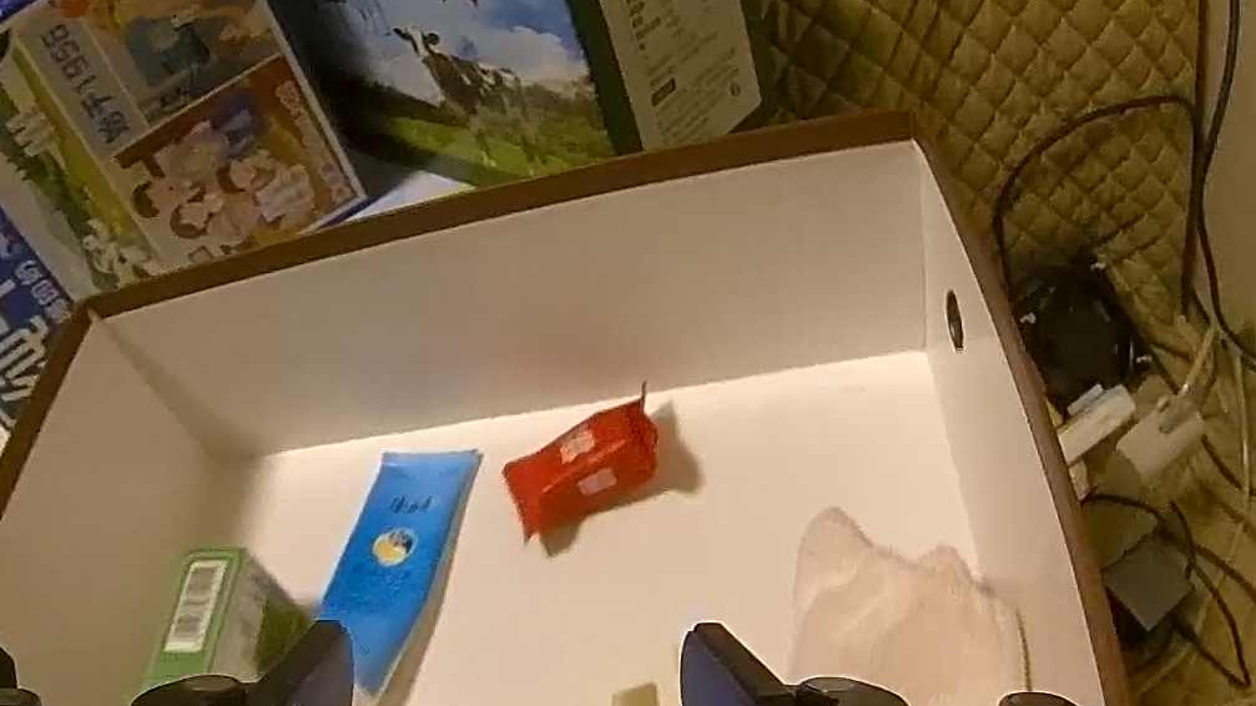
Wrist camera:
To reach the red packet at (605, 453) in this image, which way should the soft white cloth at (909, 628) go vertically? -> Up
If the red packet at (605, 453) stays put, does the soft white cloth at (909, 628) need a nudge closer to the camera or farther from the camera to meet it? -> Farther
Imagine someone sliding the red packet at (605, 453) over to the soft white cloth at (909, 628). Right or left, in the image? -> Right
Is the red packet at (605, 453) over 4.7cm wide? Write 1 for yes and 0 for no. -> 0
